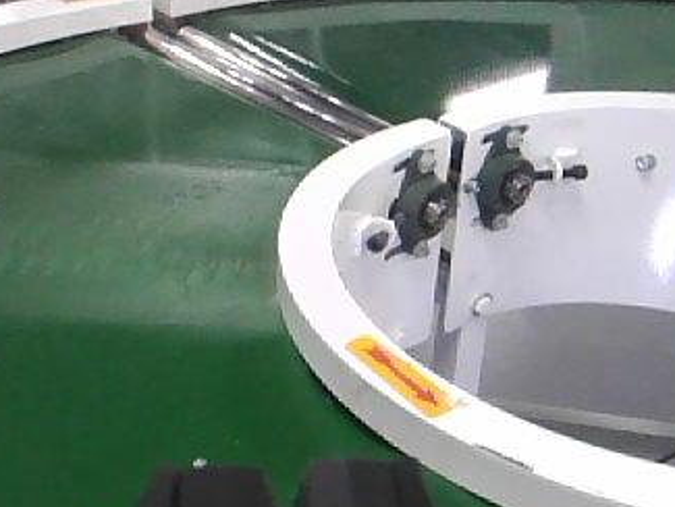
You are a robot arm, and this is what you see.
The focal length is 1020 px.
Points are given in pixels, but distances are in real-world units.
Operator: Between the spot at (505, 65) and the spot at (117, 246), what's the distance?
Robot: The distance is about 59.0 cm.
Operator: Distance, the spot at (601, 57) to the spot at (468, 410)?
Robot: They're about 77.6 cm apart.
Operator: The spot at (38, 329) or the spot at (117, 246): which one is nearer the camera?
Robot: It's the spot at (38, 329).
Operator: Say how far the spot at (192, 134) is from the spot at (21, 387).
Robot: Approximately 41.5 cm.
